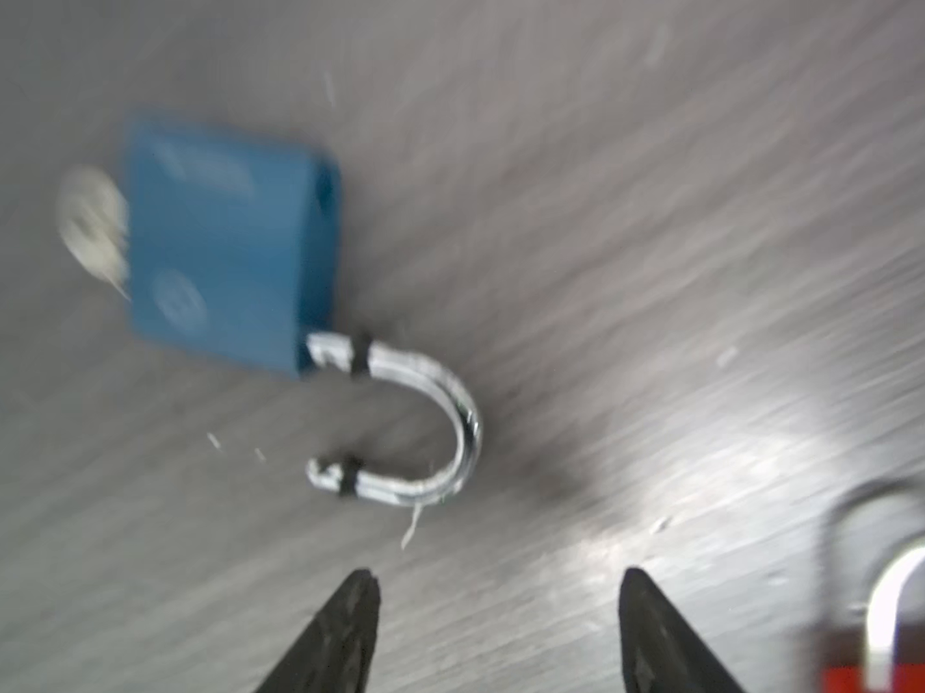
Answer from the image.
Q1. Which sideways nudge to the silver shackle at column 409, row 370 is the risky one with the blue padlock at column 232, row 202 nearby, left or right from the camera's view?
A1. left

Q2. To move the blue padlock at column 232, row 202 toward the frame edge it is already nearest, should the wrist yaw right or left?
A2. right

